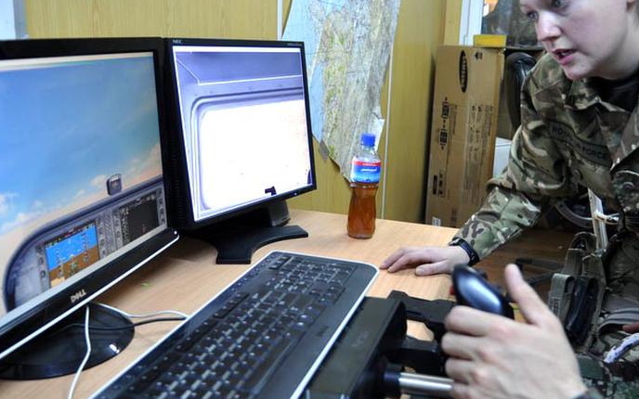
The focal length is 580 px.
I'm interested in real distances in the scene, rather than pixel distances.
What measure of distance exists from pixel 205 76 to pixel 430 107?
2.80 metres

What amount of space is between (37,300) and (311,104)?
1.24 m

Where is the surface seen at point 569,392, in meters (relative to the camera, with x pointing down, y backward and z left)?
(0.19, -0.56, -0.25)

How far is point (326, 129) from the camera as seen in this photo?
2.00m

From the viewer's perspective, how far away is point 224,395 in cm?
58

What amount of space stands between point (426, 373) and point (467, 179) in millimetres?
2598

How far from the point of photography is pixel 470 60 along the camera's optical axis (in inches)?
124

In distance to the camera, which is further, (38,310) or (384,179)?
(384,179)

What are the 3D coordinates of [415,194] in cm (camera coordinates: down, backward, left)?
(-3, -363, -61)

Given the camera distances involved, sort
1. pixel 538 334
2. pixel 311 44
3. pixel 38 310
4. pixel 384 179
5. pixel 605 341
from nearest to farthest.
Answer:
pixel 538 334 < pixel 38 310 < pixel 605 341 < pixel 311 44 < pixel 384 179

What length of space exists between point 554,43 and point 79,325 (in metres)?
1.04

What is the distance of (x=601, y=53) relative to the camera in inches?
46.6

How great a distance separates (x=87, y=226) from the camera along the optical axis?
0.81 m

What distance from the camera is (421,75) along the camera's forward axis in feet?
11.1

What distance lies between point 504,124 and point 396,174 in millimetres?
870

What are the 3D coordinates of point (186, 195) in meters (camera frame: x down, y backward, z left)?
(-0.01, -1.02, 0.23)

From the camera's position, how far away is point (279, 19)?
166 cm

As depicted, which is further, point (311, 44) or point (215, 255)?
point (311, 44)

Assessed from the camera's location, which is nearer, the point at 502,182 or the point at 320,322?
the point at 320,322

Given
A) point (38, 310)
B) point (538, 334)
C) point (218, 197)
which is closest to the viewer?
point (538, 334)

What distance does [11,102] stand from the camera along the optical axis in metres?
0.67

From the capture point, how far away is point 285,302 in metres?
0.81

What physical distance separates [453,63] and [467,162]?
587 mm
